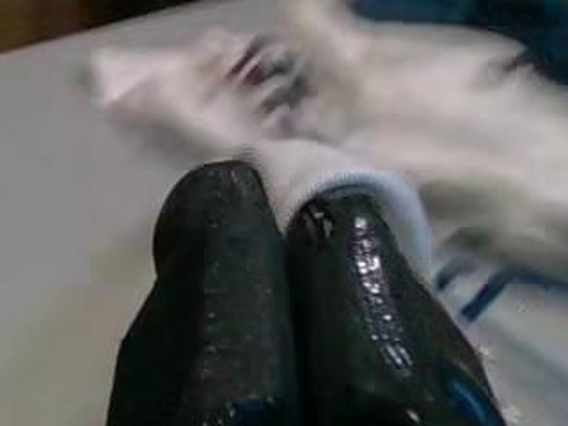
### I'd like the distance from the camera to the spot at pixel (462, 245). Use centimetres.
51.0 centimeters.

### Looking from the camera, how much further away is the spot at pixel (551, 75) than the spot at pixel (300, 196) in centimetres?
53.0 centimeters.

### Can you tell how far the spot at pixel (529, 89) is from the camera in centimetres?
58.1 centimeters.

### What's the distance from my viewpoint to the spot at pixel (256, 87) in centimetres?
59.2 centimeters.

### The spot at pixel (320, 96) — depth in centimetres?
62.4 centimeters.

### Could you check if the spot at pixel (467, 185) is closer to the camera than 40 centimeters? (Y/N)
N.

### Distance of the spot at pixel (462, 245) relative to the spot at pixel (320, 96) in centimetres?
18.9 centimeters.

